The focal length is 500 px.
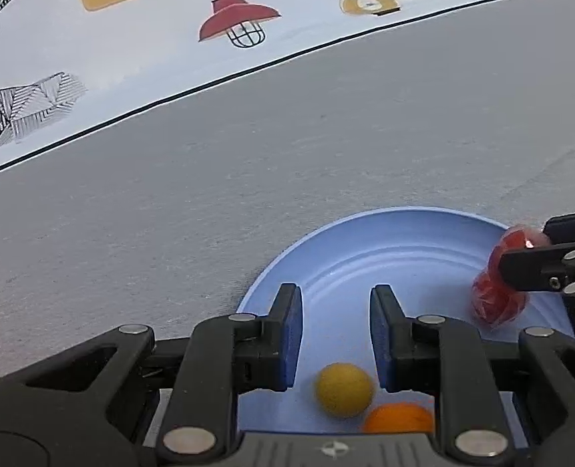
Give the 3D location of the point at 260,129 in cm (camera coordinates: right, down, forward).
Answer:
(-2.0, -7.5, 35.3)

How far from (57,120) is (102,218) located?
11.5cm

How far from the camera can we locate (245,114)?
0.363m

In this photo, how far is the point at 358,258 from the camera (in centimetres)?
27.2

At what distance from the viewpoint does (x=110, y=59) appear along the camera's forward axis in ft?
1.294

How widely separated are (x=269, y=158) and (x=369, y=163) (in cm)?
6.8

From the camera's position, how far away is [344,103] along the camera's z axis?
36.9cm

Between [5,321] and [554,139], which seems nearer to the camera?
[5,321]

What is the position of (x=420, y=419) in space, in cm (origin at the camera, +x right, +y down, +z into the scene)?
(5.4, 8.0, 19.6)

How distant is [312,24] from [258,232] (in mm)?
241

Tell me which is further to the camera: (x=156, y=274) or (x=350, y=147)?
(x=350, y=147)

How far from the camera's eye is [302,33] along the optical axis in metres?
0.427

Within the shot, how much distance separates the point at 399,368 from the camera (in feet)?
0.336

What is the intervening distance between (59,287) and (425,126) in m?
0.275

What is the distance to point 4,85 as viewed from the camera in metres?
0.369

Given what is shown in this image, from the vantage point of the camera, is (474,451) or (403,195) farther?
(403,195)

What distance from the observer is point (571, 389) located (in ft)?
0.228

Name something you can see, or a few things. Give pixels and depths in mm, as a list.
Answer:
- yellow fruit [343,391]: 218 mm
- orange fruit [400,416]: 197 mm
- blue plate [405,256]: 274 mm
